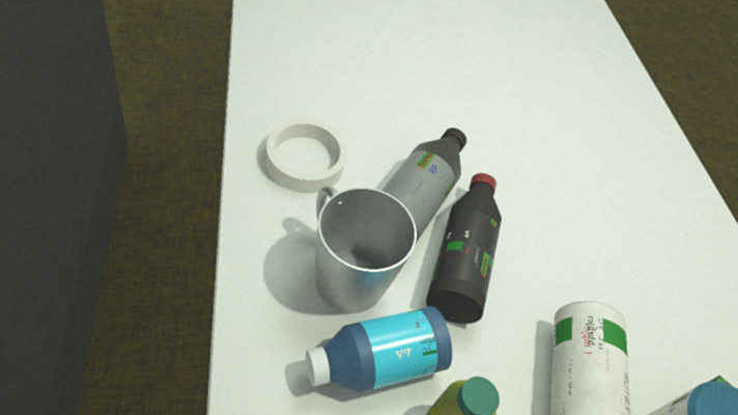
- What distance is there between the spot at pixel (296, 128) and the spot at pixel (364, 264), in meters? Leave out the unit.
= 0.186
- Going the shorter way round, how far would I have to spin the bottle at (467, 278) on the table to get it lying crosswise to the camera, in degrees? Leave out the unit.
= 72
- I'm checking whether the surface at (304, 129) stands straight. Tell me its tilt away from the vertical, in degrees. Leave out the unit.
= 2
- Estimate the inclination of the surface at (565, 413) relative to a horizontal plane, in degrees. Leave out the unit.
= 64
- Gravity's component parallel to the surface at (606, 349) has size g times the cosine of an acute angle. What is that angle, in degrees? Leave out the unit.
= 90
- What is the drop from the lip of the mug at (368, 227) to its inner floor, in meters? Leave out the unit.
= 0.096
